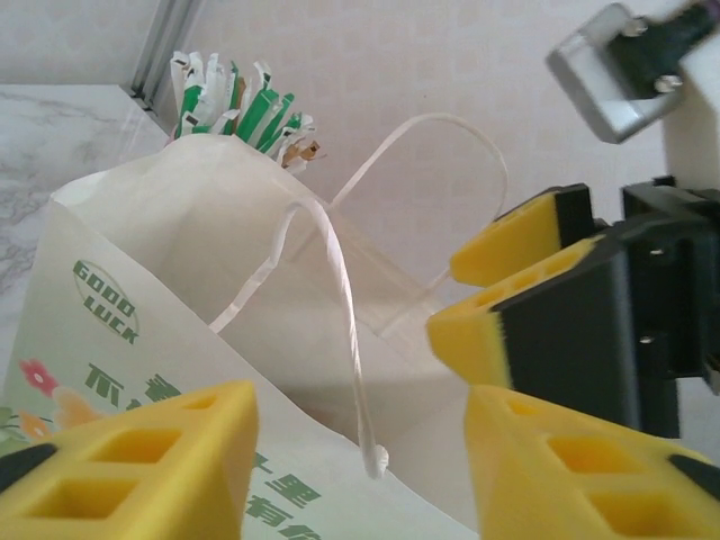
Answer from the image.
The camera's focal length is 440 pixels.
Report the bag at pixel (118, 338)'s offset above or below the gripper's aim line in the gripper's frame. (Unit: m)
0.034 m down

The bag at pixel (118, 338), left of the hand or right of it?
left

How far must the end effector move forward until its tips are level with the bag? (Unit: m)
about 0.064 m

